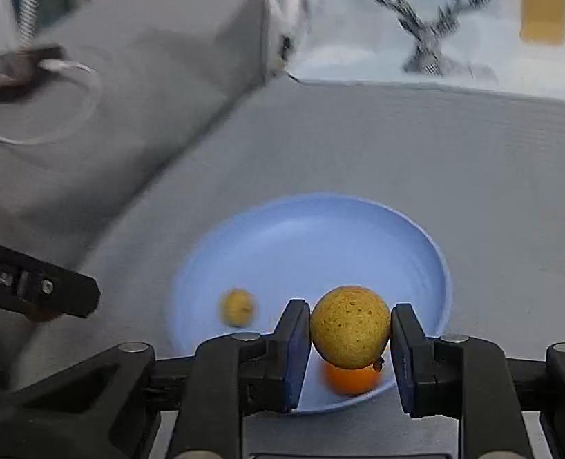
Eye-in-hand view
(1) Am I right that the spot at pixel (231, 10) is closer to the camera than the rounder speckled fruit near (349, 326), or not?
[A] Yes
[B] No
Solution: B
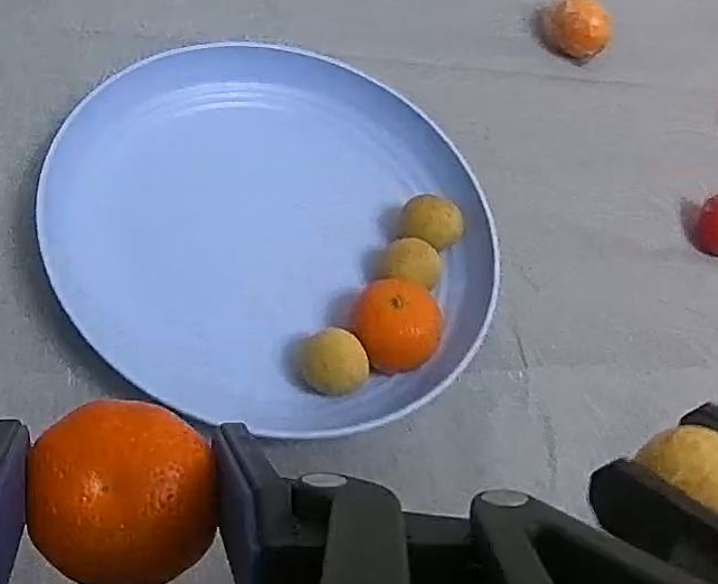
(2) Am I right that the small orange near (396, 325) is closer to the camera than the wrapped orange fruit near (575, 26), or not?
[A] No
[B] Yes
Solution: B
